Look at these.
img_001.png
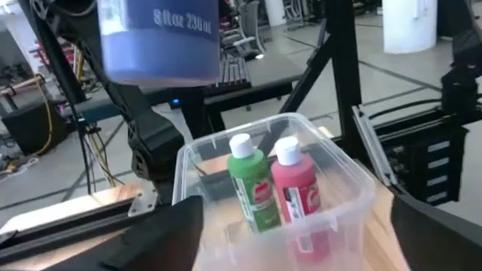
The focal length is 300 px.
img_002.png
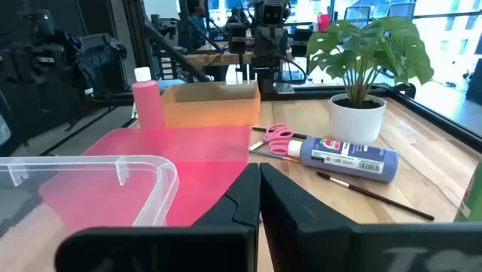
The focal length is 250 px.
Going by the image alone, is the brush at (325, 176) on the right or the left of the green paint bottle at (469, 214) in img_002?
Left.
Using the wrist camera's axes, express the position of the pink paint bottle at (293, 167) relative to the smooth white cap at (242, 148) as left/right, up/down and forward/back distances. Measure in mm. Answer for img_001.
Right by 59mm, down by 22mm, back by 39mm.
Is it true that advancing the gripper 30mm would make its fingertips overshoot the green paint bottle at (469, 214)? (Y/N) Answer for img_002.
N.
